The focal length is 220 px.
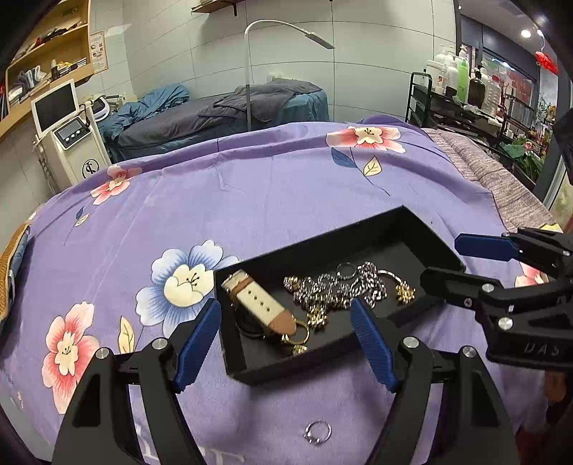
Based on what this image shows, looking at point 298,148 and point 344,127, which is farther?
point 344,127

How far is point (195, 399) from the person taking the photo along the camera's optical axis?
0.133 metres

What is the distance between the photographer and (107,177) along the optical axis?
1.412ft

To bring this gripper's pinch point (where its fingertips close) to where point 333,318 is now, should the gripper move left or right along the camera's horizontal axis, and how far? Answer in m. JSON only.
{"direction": "right", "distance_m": 0.041}

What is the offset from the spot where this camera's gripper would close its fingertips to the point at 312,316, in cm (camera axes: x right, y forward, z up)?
(2.2, 4.6, -2.8)

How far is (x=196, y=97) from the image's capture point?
4.834 feet

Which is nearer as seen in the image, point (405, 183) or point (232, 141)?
point (405, 183)

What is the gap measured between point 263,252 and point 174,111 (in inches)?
56.19

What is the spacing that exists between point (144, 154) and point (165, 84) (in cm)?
107.5

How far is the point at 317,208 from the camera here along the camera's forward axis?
0.918ft

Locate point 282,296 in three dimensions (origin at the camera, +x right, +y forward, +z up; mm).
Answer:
(-3, 199, -50)

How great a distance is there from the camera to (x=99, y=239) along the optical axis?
11.43 inches

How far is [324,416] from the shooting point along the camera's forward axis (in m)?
0.120

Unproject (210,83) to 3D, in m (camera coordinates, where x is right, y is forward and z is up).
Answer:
(-0.611, 1.352, 1.284)

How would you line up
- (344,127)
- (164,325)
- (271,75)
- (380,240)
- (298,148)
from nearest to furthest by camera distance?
(164,325) → (380,240) → (298,148) → (344,127) → (271,75)

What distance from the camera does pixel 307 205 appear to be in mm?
287

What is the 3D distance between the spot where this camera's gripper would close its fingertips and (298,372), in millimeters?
67

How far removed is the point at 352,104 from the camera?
1.128 metres

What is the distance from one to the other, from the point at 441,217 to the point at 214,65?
184.5 centimetres

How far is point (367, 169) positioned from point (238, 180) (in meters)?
0.215

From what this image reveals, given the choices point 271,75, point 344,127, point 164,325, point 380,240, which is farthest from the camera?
point 271,75

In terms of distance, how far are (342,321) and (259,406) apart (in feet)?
0.323

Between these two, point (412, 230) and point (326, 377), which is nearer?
point (326, 377)

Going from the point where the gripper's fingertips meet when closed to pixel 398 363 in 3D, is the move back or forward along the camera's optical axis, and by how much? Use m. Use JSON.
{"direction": "back", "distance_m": 0.067}

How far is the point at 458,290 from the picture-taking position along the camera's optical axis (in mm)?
88

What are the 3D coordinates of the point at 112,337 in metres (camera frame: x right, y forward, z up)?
(-0.195, 0.171, -0.107)

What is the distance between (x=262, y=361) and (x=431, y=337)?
14.3 centimetres
